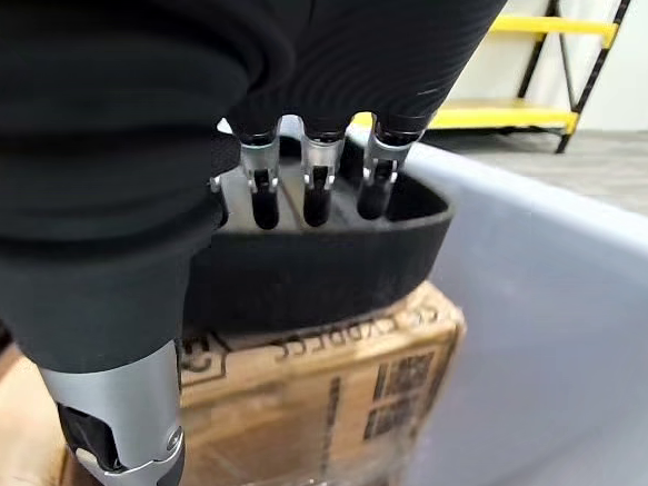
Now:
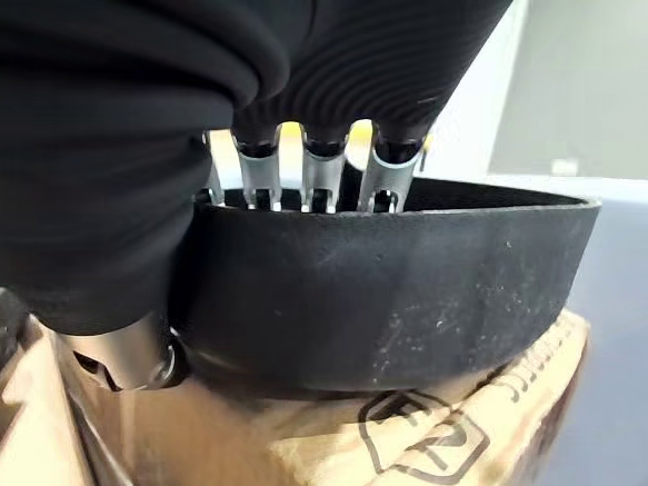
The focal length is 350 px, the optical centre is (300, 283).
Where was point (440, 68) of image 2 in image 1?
on the gripper
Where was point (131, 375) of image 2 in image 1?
on the gripper
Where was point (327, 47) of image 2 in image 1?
on the gripper
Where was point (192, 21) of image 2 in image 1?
on the gripper
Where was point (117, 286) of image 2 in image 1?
on the gripper
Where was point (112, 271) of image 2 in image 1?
on the gripper
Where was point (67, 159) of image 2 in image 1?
on the gripper
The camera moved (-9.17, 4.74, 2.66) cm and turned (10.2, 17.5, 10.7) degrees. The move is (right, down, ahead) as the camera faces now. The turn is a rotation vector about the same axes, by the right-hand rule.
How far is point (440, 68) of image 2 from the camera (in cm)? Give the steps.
In image 1: it moves with the camera, so can't triangulate
Depth by eye ≈ 7.0 cm
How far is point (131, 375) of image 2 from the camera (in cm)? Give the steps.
In image 1: it moves with the camera, so can't triangulate
Depth by eye ≈ 9.0 cm
